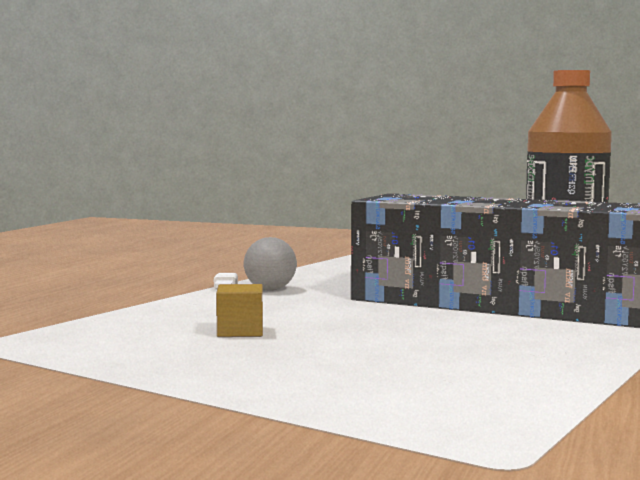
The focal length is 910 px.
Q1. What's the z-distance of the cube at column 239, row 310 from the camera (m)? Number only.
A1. 0.5

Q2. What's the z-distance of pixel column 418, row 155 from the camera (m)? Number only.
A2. 4.1

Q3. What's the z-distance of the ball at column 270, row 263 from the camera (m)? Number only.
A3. 0.7

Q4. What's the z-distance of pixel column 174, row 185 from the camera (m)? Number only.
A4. 4.1

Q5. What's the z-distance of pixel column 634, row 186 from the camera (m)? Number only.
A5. 4.1

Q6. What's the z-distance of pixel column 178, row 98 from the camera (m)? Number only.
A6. 4.1

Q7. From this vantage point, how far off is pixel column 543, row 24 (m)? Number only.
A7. 4.0

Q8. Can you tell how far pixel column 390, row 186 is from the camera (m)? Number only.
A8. 4.1

